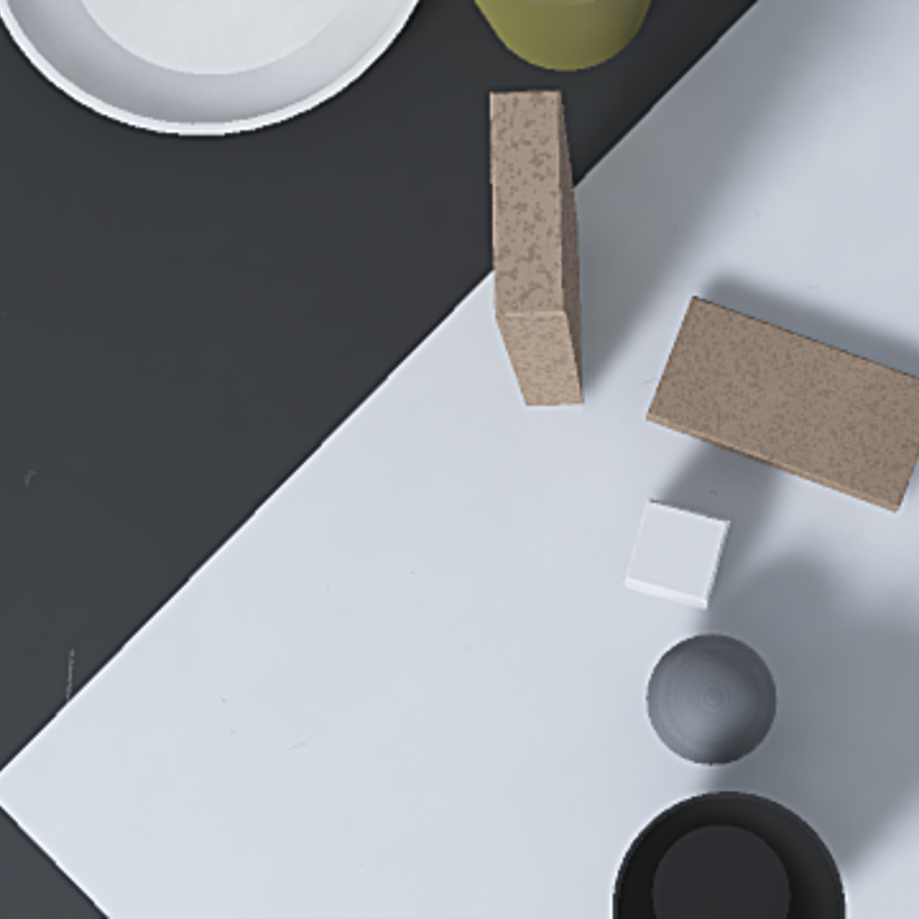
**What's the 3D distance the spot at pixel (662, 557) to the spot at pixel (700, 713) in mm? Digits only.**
50

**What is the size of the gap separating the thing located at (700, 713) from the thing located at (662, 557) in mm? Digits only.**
9

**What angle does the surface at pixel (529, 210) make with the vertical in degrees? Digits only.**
90

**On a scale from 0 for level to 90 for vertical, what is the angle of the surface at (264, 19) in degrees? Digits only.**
0

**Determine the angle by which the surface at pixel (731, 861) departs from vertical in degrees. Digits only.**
90

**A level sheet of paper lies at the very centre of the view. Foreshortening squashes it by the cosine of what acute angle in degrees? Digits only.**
10

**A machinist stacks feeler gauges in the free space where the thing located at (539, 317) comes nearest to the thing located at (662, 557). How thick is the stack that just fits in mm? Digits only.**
40

